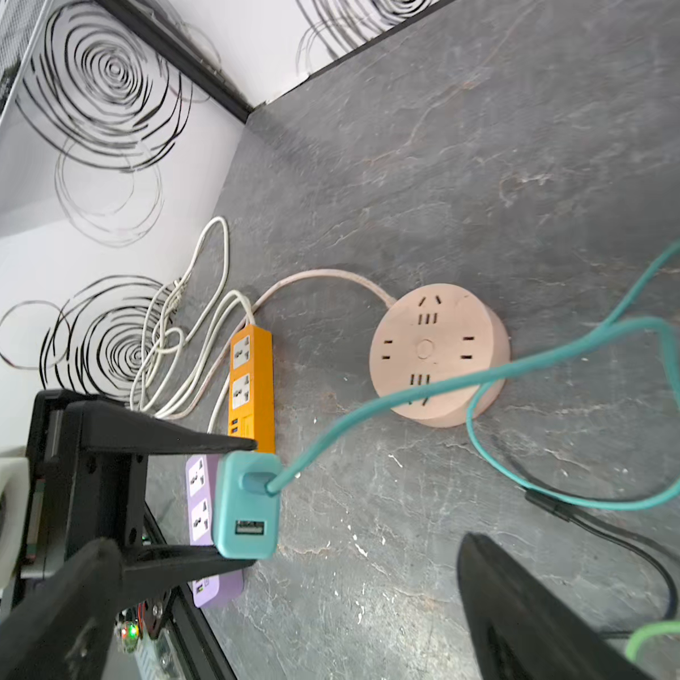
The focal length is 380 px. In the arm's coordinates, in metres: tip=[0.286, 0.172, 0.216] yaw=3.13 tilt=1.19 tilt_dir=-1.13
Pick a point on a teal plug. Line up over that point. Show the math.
Teal plug: pixel (245, 506)
Going straight down, the gripper lands at: (548, 561)
Gap right in the picture ≈ -0.060 m
Gap up in the picture ≈ 0.019 m
Picture right, in the arm's axes = (cos(yaw), sin(yaw)) = (cos(3.13), sin(3.13)) = (-1.000, 0.012)
Picture up, in the arm's axes = (-sin(yaw), cos(yaw)) = (-0.012, -1.000)
Move = gap right × picture right + gap up × picture up = -0.060 × (-1.000, 0.012) + 0.019 × (-0.012, -1.000) = (0.060, -0.020) m
Target = tip + move = (0.286, 0.172) + (0.060, -0.020) = (0.346, 0.152) m
Distance to move = √(0.060² + (-0.020)²) = 0.063 m
Already lined up (within 0.02 m)? 0.063 ≥ 0.02, so no
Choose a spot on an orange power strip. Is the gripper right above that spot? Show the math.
Orange power strip: pixel (252, 343)
Going straight down, the gripper lands at: (548, 561)
Gap right in the picture ≈ -0.247 m
Gap up in the picture ≈ 0.222 m
Picture right, in the arm's axes = (cos(yaw), sin(yaw)) = (cos(3.13), sin(3.13)) = (-1.000, 0.012)
Picture up, in the arm's axes = (-sin(yaw), cos(yaw)) = (-0.012, -1.000)
Move = gap right × picture right + gap up × picture up = -0.247 × (-1.000, 0.012) + 0.222 × (-0.012, -1.000) = (0.244, -0.225) m
Target = tip + move = (0.286, 0.172) + (0.244, -0.225) = (0.530, -0.053) m
Distance to move = √(0.244² + (-0.225)²) = 0.332 m
Lined up (within 0.02 m)? 0.332 ≥ 0.02, so no
